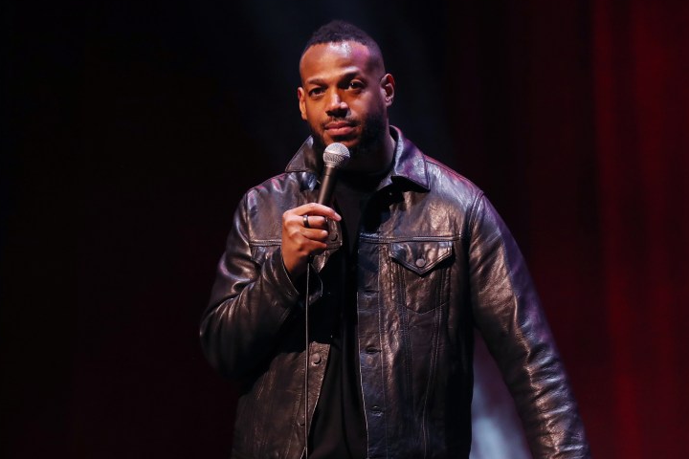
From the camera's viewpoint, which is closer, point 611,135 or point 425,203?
point 425,203

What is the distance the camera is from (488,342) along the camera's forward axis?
15.3ft

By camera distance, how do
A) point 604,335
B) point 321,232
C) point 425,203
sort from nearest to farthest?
point 321,232, point 425,203, point 604,335

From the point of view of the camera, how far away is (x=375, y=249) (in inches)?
182

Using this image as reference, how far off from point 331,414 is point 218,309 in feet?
1.19

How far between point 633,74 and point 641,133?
0.20 metres

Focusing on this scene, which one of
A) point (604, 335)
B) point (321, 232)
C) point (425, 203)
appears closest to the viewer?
point (321, 232)

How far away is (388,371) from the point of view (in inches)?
172

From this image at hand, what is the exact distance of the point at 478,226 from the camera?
475 centimetres

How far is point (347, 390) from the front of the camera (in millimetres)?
4433

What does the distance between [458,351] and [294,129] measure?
2797 mm

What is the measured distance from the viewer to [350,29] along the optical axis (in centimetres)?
496

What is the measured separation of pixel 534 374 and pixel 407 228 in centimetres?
46

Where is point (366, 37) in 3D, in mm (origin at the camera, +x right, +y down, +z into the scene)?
(51, -452, 4966)

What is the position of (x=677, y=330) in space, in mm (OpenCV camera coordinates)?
(1031, 313, 6490)

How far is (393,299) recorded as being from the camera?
179 inches

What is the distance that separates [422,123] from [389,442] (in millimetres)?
3043

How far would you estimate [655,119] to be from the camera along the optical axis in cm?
665

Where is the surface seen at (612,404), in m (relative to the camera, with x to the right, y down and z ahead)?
(0.85, 0.56, 6.62)

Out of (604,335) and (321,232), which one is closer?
(321,232)

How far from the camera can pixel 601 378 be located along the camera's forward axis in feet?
21.8

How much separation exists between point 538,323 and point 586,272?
7.20 ft
